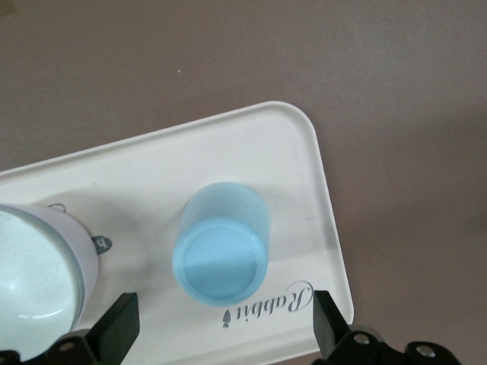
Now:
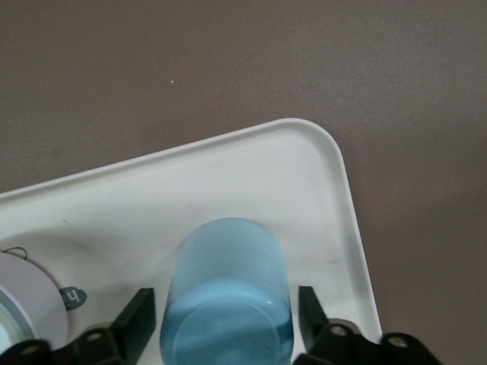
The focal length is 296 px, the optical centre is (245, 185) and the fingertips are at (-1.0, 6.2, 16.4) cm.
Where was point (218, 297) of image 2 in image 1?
[214, 228]
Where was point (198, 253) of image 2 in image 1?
[200, 204]
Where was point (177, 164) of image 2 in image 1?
[183, 138]
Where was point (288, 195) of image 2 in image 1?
[272, 164]
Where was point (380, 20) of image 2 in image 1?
[350, 20]
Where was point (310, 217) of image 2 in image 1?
[290, 182]
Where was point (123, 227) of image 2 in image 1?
[140, 189]
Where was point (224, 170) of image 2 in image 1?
[220, 143]
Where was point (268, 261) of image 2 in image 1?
[254, 211]
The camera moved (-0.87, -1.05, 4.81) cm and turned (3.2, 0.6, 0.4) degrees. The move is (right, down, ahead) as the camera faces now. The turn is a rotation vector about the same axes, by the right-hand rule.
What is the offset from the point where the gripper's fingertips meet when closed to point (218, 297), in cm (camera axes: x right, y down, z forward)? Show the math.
Same point in image 1: (214, 228)
Lens distortion: small
Corrected for the turn = (214, 228) rotated by (-3.2, -0.6, -0.4) degrees = (211, 245)
Disparity in y = 245 − 297 = -52 px
Pixels from centre = 245 − 185 = 60 px
Depth = (focal length × move down − pixels from centre × move ahead) / disparity = (296 × (-1.05) − 60 × 4.81) / (-52) = (-310.8 − 288.6) / (-52) = -599.4 / (-52) = 11.5 cm
Right of the camera = (x − centre x) × depth / focal length = (218 − 245) × 11.5 / 296 = -1.0 cm
Down from the camera = (y − centre y) × depth / focal length = (297 − 185) × 11.5 / 296 = 4.4 cm
Offset = (right, down, depth) − fingertips = (-1.0, 4.4, 11.5) − (-1.0, 6.2, 16.4) = (0.0, -1.8, -4.9) cm
Between the fingers? no
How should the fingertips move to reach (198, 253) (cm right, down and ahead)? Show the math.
Same point in image 1: (200, 204)
Lens distortion: small
Corrected for the turn = (200, 204) rotated by (-3.2, -0.6, -0.4) degrees = (197, 221)
Disparity in y = 221 − 253 = -32 px
Pixels from centre = 221 − 185 = 36 px
Depth = (focal length × move down − pixels from centre × move ahead) / disparity = (296 × (-1.05) − 36 × 4.81) / (-32) = (-310.8 − 173.16) / (-32) = -483.96 / (-32) = 15.1 cm
Right of the camera = (x − centre x) × depth / focal length = (198 − 245) × 15.1 / 296 = -2.4 cm
Down from the camera = (y − centre y) × depth / focal length = (253 − 185) × 15.1 / 296 = 3.5 cm
Offset = (right, down, depth) − fingertips = (-2.4, 3.5, 15.1) − (-1.0, 6.2, 16.4) = (-1.4, -2.7, -1.3) cm
Between the fingers? no
